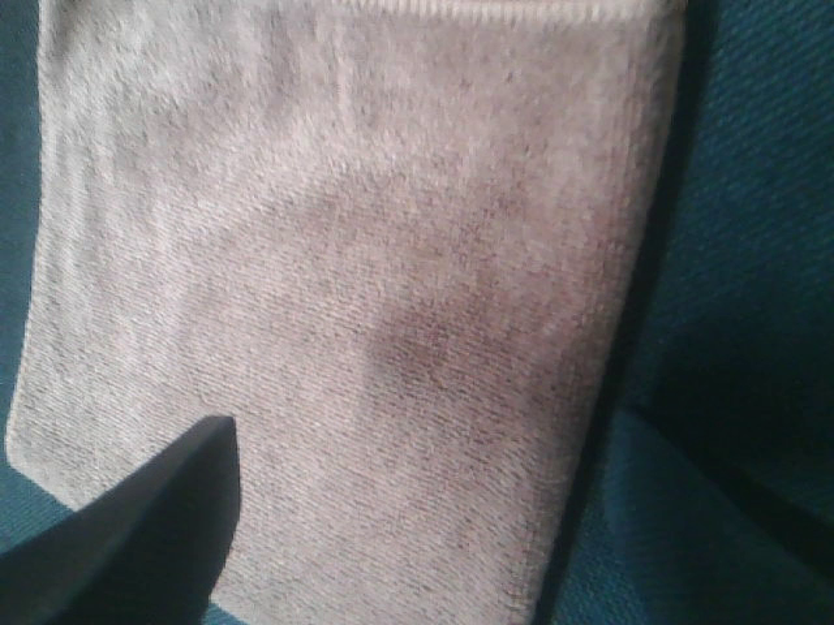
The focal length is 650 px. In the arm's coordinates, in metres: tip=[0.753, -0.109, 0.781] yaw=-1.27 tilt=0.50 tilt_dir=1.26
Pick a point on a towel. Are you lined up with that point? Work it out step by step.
Towel: pixel (343, 227)
Where the gripper would land: (454, 430)
Offset right in the image ≈ -0.027 m
Offset up in the image ≈ 0.043 m
Image right, in the arm's axes = (cos(yaw), sin(yaw)) = (cos(-1.27), sin(-1.27)) = (0.296, -0.955)
Image up, in the arm's axes = (-sin(yaw), cos(yaw)) = (0.955, 0.296)
Move = offset right × image right + offset up × image up = -0.027 × (0.296, -0.955) + 0.043 × (0.955, 0.296) = (0.033, 0.039) m
Goal = tip + move = (0.753, -0.109) + (0.033, 0.039) = (0.786, -0.070) m
Length of the move = √(0.033² + 0.039²) = 0.051 m
Lined up (within 0.02 m)? 0.051 ≥ 0.02, so no
